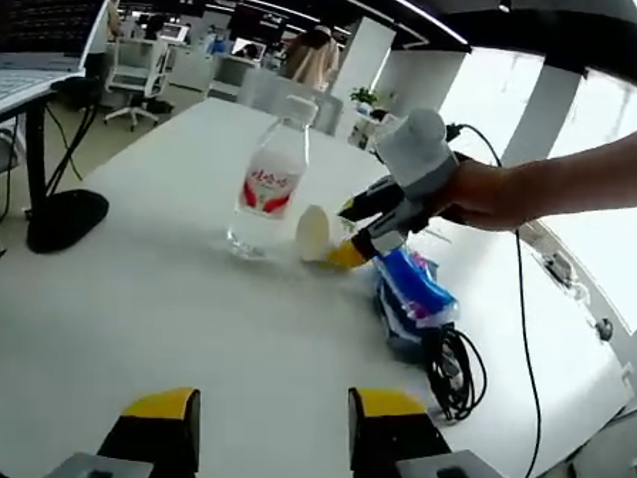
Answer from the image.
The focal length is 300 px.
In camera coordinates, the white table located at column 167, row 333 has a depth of 0.20 m.
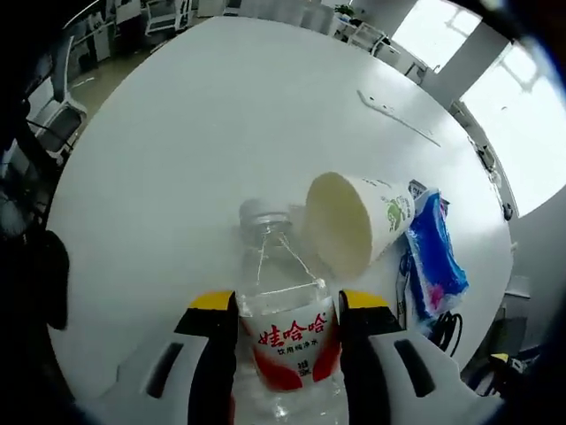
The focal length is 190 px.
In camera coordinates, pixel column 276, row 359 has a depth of 0.08 m.
